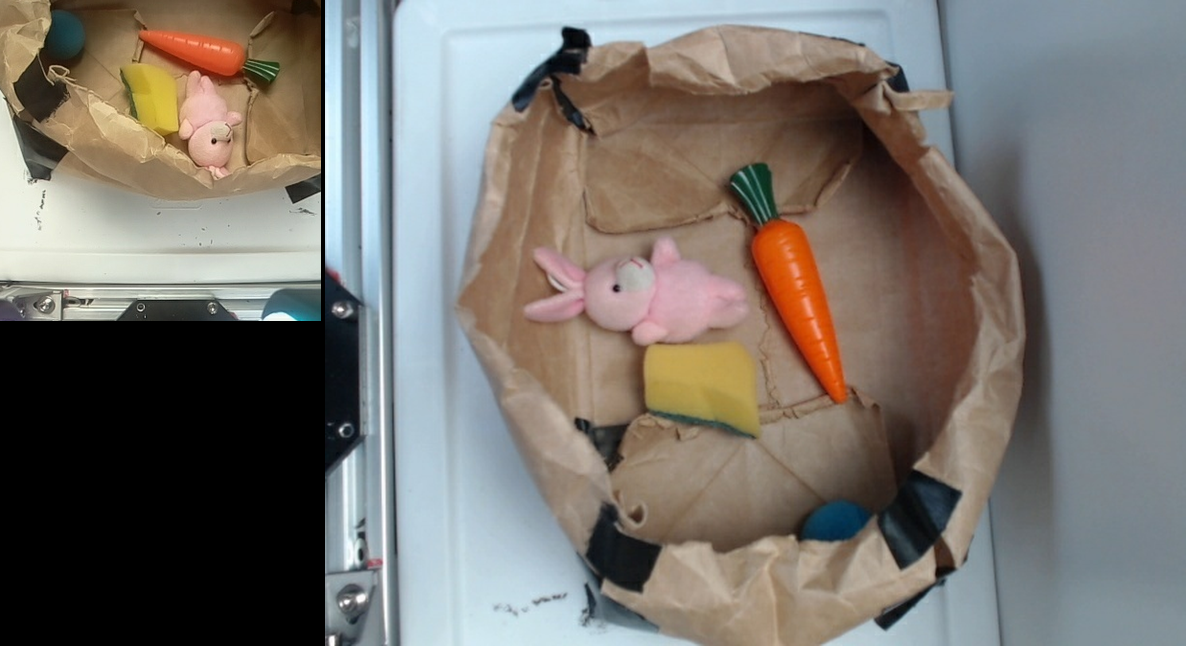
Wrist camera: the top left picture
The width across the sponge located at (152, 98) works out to 0.039m.
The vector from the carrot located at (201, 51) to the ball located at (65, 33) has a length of 0.116m.
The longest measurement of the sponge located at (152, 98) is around 0.059m.
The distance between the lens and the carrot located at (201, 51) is 0.267m.
